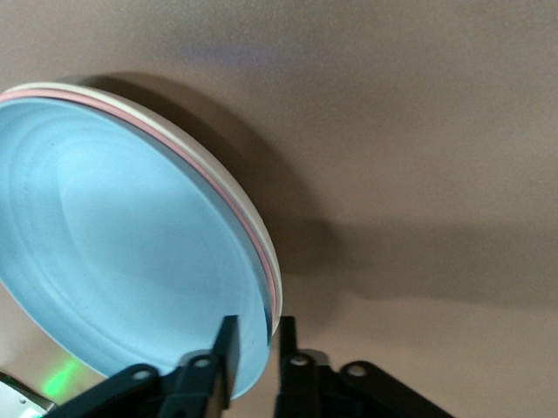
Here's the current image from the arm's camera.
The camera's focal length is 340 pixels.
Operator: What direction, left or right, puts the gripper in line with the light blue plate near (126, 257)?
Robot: Left, I think.
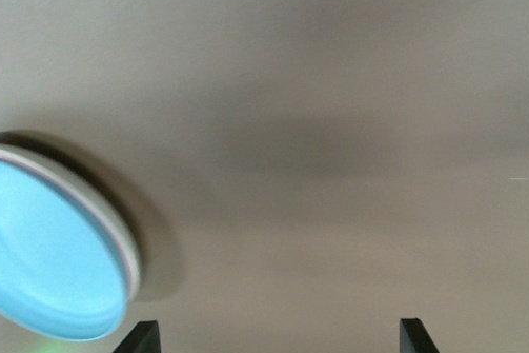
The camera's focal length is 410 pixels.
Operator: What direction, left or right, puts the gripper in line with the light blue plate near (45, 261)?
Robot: Left, I think.
